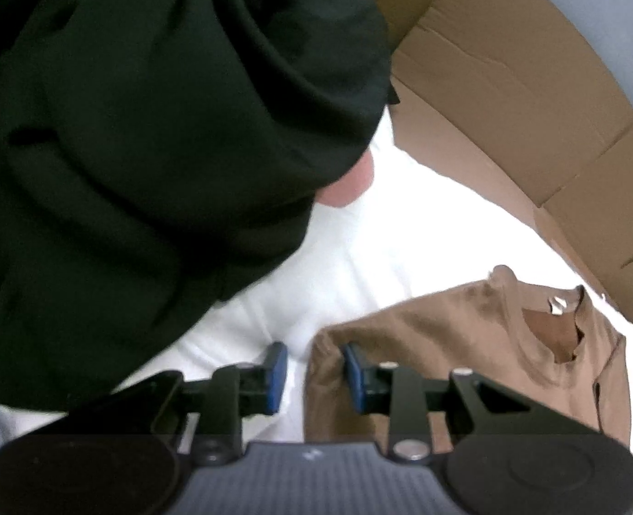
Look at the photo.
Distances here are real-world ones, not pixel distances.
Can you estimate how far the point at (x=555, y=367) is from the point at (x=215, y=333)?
314 millimetres.
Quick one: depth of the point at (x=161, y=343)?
141 millimetres.
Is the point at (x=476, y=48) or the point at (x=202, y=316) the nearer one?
The point at (x=202, y=316).
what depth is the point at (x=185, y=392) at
87 millimetres.
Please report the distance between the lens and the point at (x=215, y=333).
157 millimetres.
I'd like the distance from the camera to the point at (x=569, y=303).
311 millimetres.
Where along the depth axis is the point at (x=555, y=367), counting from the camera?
263 millimetres.
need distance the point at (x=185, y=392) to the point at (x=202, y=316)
67 millimetres.
